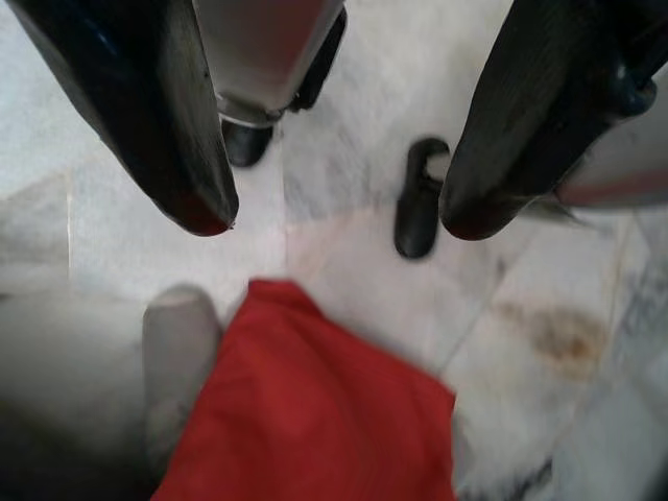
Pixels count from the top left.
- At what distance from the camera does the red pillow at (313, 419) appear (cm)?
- 39.0 centimetres
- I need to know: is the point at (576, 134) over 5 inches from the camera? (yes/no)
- No
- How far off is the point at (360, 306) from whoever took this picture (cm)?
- 64.5 centimetres
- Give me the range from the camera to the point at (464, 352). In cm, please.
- 68.9 centimetres
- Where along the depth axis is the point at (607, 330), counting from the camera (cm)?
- 76.1 centimetres
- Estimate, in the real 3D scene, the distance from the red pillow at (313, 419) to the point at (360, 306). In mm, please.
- 271 millimetres
